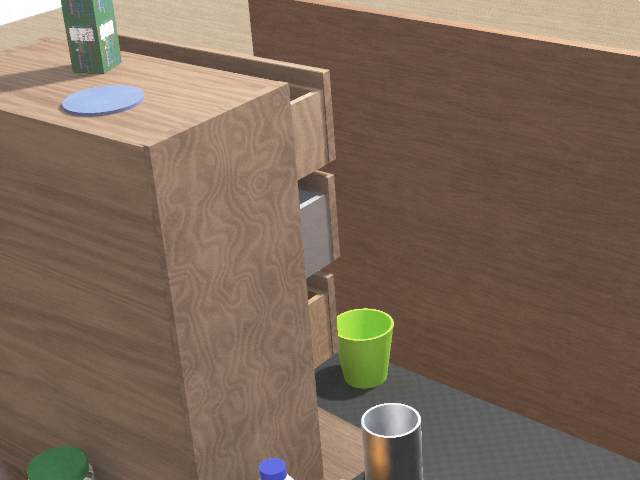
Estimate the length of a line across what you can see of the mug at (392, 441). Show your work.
Physical size ≈ 6.9 cm
Endpoints: (363, 443), (421, 440)
Size in the image = √((421 - 363)² + (443 - 440)²) = 58 px
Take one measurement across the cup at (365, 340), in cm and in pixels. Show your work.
Physical size ≈ 11.3 cm
Endpoints: (365, 309), (365, 387)
Size in the image = 387 - 309 = 78 px
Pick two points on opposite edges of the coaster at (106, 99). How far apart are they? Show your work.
Physical size ≈ 8.5 cm
Endpoints: (63, 107), (143, 94)
Size in the image = √((143 - 63)² + (107 - 94)²) = 81 px
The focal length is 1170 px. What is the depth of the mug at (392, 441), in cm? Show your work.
Distance from the camera = focal length · physical size / size in the image = 1170 · 6.9 / 58 = 139.2 cm
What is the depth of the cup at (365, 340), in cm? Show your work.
Distance from the camera = focal length · physical size / size in the image = 1170 · 11.3 / 78 = 169.5 cm
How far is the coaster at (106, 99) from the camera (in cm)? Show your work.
Distance from the camera = focal length · physical size / size in the image = 1170 · 8.5 / 81 = 122.8 cm
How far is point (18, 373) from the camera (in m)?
1.45
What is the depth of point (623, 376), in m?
1.70
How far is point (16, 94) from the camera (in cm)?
129.0
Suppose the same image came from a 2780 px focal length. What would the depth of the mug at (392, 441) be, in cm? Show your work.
Distance from the camera = focal length · physical size / size in the image = 2780 · 6.9 / 58 = 330.7 cm
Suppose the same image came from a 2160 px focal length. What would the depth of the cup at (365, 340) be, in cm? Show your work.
Distance from the camera = focal length · physical size / size in the image = 2160 · 11.3 / 78 = 312.9 cm
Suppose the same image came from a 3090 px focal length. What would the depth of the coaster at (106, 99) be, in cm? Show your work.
Distance from the camera = focal length · physical size / size in the image = 3090 · 8.5 / 81 = 324.3 cm
